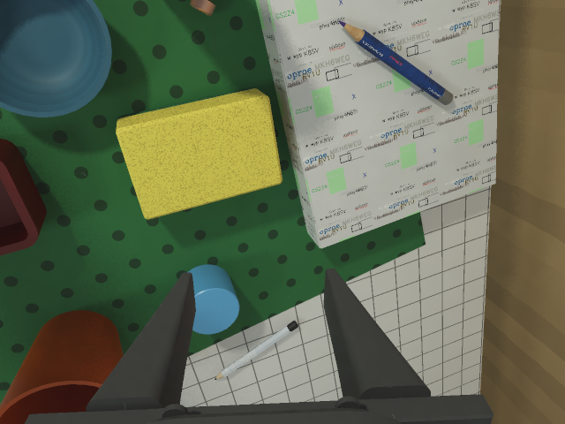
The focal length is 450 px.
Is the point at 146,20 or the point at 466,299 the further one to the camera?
the point at 466,299

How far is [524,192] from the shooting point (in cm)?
74.4

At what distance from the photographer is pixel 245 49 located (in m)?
0.316

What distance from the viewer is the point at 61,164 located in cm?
31.0

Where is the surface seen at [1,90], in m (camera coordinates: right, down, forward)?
(-0.166, -0.072, 0.264)

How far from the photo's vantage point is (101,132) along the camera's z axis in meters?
0.309

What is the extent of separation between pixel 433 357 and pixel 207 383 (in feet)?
0.866

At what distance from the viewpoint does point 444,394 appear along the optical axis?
55.8 centimetres

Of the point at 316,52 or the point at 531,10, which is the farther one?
the point at 531,10

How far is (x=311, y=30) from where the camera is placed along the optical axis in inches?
11.57

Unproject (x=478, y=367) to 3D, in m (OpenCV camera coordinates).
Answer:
(0.243, 0.194, 0.557)

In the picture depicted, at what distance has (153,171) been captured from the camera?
0.965ft

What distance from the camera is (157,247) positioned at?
357mm

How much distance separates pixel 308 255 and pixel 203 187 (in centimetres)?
13.6

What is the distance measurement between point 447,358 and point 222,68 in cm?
42.1

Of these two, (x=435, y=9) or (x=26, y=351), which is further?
(x=26, y=351)

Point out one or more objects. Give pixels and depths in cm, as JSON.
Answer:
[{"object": "cup", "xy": [63, 361], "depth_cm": 29.3}, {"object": "pencil", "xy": [258, 350], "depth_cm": 42.6}, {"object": "sponge", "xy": [199, 150], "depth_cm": 29.8}, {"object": "book", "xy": [377, 115], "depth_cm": 33.5}, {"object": "cylinder", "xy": [214, 299], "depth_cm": 34.9}, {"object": "bowl", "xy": [51, 56], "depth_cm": 27.8}]

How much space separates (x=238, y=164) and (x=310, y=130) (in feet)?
0.191
